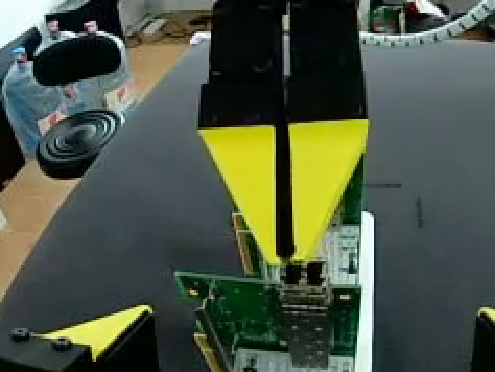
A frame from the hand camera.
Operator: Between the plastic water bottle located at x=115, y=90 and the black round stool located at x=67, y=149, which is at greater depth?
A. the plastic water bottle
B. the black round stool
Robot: A
